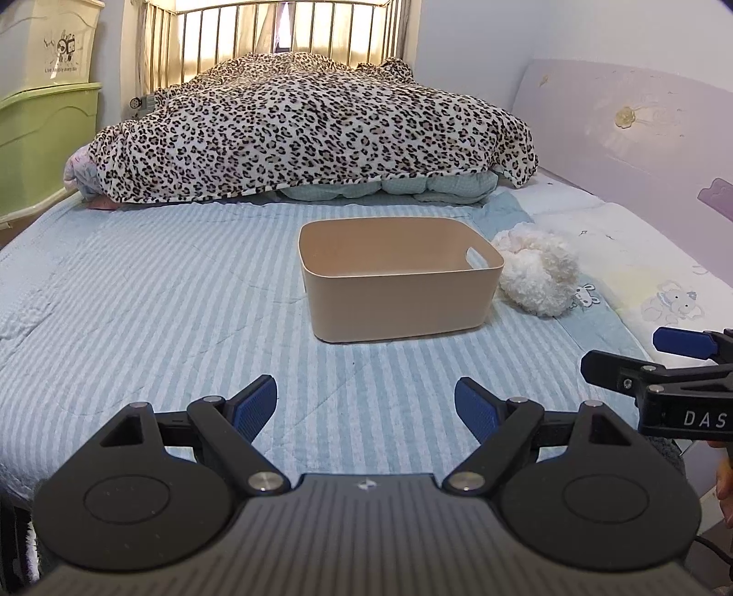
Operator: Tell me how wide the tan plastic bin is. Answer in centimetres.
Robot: My estimate is 26.9 cm.
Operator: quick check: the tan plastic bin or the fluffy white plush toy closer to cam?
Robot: Pretty sure it's the tan plastic bin.
